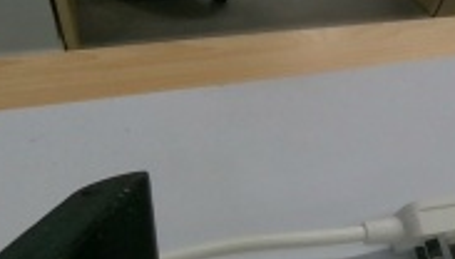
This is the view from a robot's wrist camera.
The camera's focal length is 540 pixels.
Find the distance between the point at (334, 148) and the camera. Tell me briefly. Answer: About 31.0 centimetres from the camera.
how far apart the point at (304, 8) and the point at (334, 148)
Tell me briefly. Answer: Looks like 151.5 centimetres.
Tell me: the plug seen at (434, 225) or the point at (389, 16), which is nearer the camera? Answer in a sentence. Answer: I'd say the plug seen at (434, 225).
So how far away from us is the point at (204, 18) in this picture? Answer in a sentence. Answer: I'd say 168.7 centimetres.
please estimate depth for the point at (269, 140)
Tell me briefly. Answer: Looks like 31.6 centimetres.
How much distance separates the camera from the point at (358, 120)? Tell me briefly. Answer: Maybe 33.0 centimetres.
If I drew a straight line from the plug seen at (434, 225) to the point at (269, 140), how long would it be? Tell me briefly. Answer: Around 11.9 centimetres.
